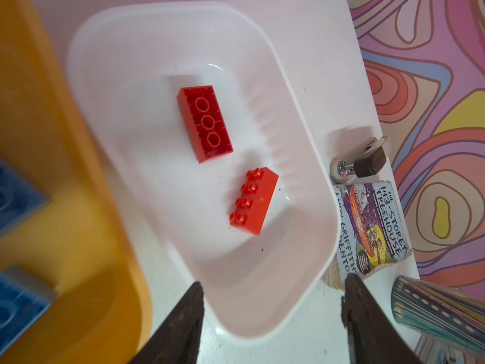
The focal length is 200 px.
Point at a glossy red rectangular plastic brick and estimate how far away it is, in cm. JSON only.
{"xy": [197, 100], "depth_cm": 18.9}
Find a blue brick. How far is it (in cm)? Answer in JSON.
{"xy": [15, 197], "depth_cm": 12.0}
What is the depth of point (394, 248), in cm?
34.4
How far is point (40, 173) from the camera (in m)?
0.142
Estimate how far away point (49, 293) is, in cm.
13.3
